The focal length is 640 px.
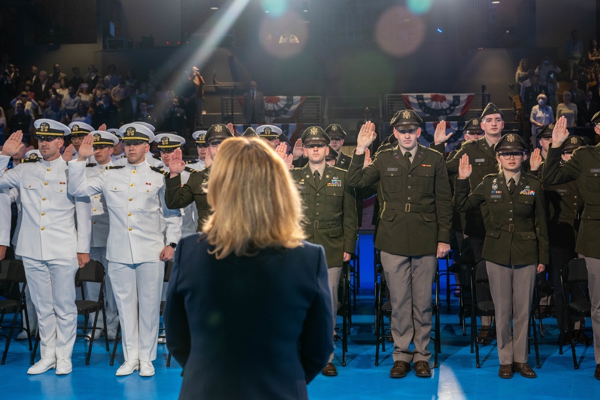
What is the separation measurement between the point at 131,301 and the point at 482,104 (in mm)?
13418

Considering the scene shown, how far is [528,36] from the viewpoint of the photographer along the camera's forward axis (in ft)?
66.4

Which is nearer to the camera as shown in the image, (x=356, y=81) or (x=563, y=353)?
(x=563, y=353)

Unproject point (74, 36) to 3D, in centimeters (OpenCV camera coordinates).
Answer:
(-752, -543, 2125)

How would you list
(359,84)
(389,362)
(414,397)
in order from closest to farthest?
(414,397)
(389,362)
(359,84)

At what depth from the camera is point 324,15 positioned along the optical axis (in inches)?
798

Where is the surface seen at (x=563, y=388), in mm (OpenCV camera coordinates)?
(2136, 1526, 5172)

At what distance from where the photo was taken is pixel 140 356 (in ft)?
18.5

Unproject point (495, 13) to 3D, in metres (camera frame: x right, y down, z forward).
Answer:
(6.43, -6.14, 21.02)

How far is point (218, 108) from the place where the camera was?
19.0 metres

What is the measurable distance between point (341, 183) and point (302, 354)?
12.1 feet

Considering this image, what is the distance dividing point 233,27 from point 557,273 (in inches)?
654

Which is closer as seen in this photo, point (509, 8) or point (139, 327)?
point (139, 327)

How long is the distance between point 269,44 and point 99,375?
1561 cm

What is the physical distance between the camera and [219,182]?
1.95 metres

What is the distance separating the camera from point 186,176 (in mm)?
7559

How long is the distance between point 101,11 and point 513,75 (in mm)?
13062

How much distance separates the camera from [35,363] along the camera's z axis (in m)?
6.00

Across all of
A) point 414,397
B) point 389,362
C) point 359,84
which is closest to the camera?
point 414,397

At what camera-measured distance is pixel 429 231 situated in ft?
18.2

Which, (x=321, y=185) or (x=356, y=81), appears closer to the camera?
(x=321, y=185)

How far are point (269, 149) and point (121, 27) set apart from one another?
21770 mm

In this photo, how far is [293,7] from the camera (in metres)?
20.2
